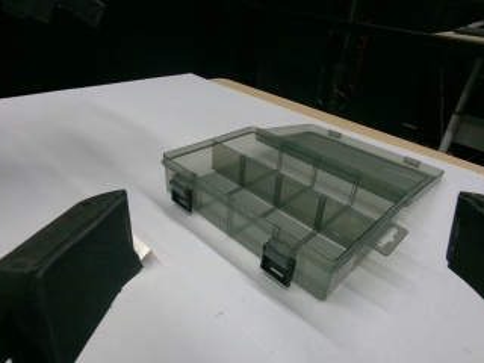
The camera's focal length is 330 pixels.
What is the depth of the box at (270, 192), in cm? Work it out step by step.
True size ~ 22.4 cm
Endpoints: (166, 153), (399, 241)
Apparent size = sqrt((399 - 166)**2 + (241 - 153)**2) = 249 px
Depth = focal length * true size / apparent size = 330 * 22.4 / 249 = 29.7 cm
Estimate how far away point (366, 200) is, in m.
0.330
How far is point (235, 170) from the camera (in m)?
0.353
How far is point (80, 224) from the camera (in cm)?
7.0
